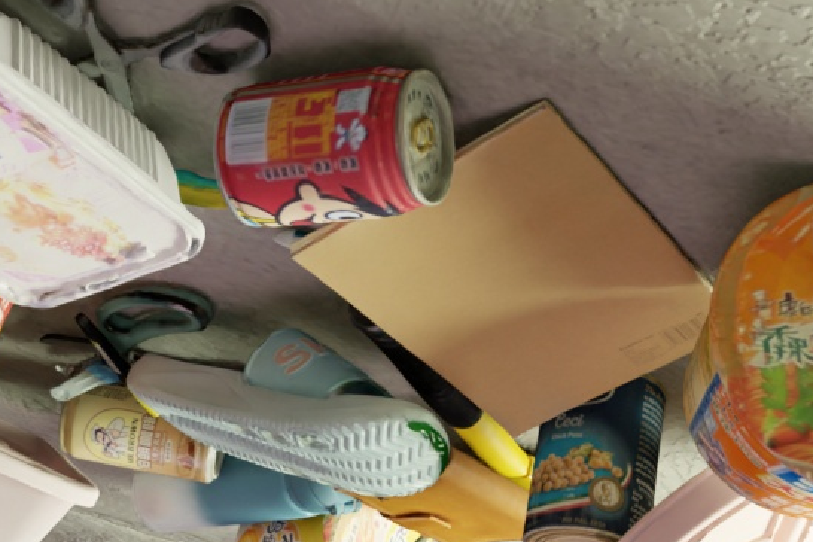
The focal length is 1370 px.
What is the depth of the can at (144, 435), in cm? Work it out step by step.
Opposite edges: (59, 423), (218, 455)
Real span across the line of sight ~ 11.8 cm
Span in pixels = sqrt((218 - 59)**2 + (455 - 423)**2) = 162 px
Depth = focal length * real span / span in pixels = 1370 * 11.8 / 162 = 99.8 cm
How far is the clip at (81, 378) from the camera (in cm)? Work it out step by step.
Opposite edges: (50, 396), (118, 374)
Real span across the line of sight ~ 4.9 cm
Span in pixels = sqrt((118 - 50)**2 + (396 - 374)**2) = 71 px
Depth = focal length * real span / span in pixels = 1370 * 4.9 / 71 = 94.5 cm
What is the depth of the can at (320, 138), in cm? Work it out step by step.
Opposite edges: (215, 165), (453, 132)
Real span across the line of sight ~ 10.9 cm
Span in pixels = sqrt((453 - 215)**2 + (165 - 132)**2) = 240 px
Depth = focal length * real span / span in pixels = 1370 * 10.9 / 240 = 62.2 cm
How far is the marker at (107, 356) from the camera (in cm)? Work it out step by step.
Opposite edges: (77, 313), (128, 377)
Real span across the line of sight ~ 5.5 cm
Span in pixels = sqrt((128 - 77)**2 + (377 - 313)**2) = 82 px
Depth = focal length * real span / span in pixels = 1370 * 5.5 / 82 = 91.9 cm
